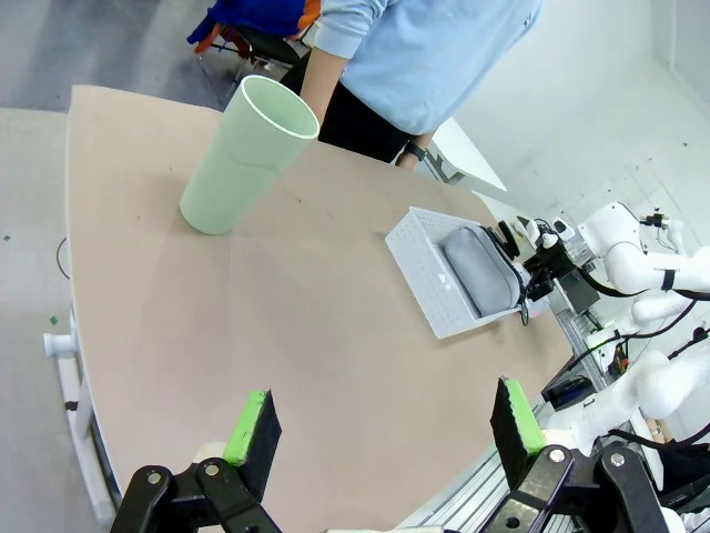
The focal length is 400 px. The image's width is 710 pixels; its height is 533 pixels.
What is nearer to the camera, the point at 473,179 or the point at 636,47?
the point at 473,179

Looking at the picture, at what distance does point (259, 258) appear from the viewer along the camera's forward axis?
0.45 meters

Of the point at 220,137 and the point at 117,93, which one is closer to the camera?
the point at 220,137

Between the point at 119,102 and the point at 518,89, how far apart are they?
290.7cm

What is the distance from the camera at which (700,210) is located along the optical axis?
2461 mm

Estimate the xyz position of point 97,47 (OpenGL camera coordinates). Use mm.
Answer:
(-1403, 1222, -1609)

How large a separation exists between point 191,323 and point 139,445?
127 mm

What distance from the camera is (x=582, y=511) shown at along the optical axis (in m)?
0.09

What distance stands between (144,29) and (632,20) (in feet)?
11.80

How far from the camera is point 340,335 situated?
0.47 metres

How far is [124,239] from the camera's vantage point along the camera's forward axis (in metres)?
0.34

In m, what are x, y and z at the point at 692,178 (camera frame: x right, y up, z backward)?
(2.889, 0.809, -2.500)

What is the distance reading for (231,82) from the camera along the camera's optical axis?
226.3cm

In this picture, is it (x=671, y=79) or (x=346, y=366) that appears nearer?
(x=346, y=366)

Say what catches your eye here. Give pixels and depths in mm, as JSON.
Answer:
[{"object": "basket", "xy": [427, 279], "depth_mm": 611}, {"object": "cup", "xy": [246, 156], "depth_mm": 342}]

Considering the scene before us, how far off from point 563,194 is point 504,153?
0.66 m

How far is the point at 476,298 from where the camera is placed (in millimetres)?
743

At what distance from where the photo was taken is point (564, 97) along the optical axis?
286.5cm
